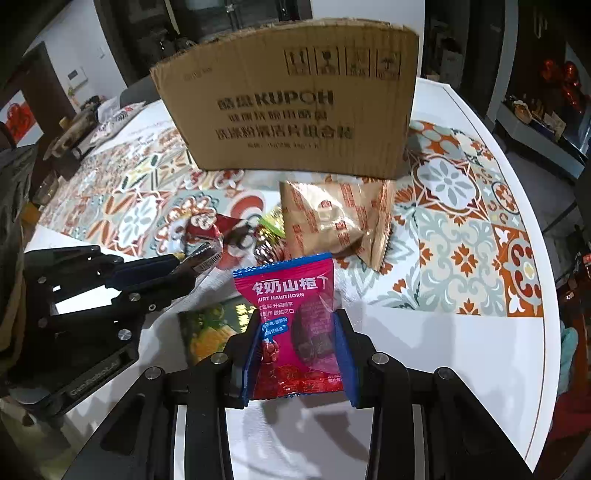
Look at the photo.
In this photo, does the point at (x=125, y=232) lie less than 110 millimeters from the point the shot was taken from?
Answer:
No.
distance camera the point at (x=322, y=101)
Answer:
About 148 millimeters.
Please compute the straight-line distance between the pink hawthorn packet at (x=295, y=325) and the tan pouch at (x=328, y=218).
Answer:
About 77 millimeters.
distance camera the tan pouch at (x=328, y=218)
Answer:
About 150 millimeters.
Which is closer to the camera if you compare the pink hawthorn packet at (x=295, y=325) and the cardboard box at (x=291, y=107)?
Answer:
The pink hawthorn packet.
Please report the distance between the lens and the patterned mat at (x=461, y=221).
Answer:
About 177 millimeters.
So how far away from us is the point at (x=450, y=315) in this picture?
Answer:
About 141 millimeters.
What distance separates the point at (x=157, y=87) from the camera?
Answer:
About 144 millimeters.
